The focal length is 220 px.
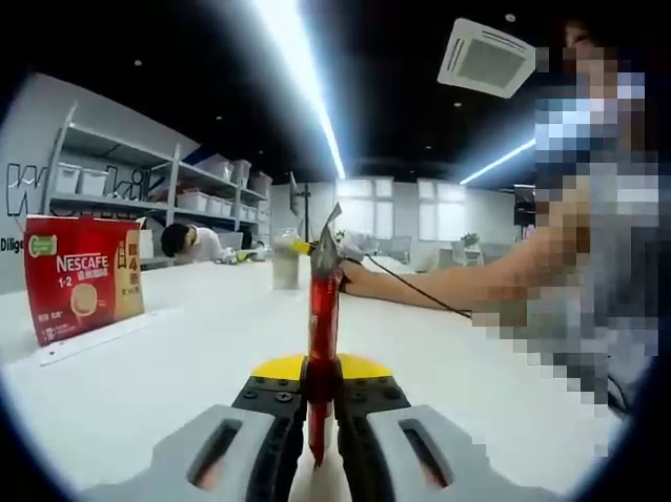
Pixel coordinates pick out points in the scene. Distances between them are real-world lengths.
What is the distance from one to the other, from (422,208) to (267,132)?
3.744 meters

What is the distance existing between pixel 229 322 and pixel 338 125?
3.319 metres

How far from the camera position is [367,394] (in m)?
0.071

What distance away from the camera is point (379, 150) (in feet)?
12.508

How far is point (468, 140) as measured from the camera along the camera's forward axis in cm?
286.6

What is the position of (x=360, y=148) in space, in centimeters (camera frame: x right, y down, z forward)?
(46.2, -187.5, 374.8)

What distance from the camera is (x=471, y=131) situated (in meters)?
2.583

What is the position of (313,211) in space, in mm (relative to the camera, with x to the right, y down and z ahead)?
(-506, -929, 5159)

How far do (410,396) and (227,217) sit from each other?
10.998 ft

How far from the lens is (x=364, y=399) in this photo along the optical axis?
6.8 cm

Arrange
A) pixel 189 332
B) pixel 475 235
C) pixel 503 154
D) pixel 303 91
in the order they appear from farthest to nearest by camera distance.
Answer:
pixel 475 235 > pixel 503 154 > pixel 303 91 > pixel 189 332

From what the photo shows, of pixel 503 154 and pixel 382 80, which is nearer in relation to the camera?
pixel 382 80

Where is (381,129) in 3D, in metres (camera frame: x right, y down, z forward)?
(0.722, -1.879, 3.025)

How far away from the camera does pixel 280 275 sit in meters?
0.585

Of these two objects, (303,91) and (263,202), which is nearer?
(303,91)

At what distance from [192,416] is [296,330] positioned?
0.207 meters

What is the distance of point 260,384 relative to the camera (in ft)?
0.243

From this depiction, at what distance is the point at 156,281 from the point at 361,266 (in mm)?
643

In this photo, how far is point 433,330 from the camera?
0.955ft

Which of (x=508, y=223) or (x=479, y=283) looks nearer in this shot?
(x=479, y=283)

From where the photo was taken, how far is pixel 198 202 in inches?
91.94

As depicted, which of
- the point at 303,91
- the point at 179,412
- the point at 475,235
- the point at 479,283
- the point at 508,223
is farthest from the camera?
the point at 508,223

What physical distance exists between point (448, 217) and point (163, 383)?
5.607 meters
